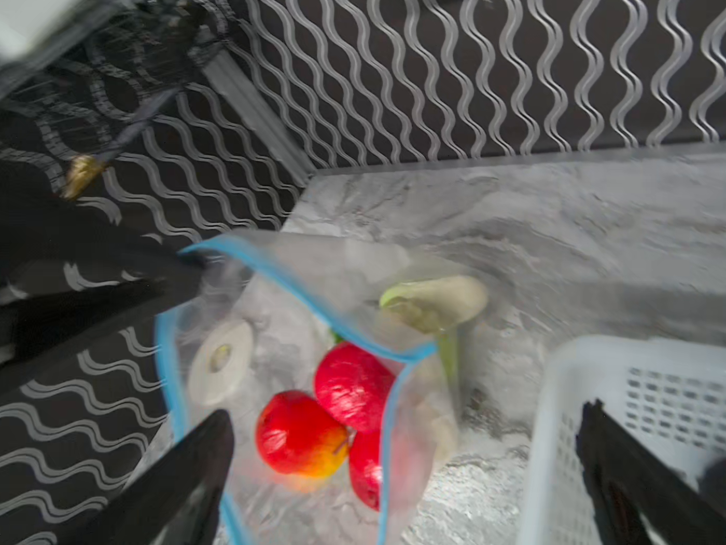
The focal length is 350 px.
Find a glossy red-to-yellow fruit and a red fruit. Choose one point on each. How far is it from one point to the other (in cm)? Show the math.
Glossy red-to-yellow fruit: pixel (301, 440), depth ≈ 22.2 cm
Red fruit: pixel (363, 455), depth ≈ 22.9 cm
Offset across the image ≈ 4.1 cm
Depth offset = 22.9 − 22.2 = 0.7 cm
Straight-line distance = √(offset across the image² + depth offset²) = √(4.1² + 0.7²) = 4.2 cm
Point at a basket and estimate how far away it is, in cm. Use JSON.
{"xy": [709, 404], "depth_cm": 22.3}
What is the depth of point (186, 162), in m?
0.605
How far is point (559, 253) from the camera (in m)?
0.407
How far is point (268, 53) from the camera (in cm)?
60.0
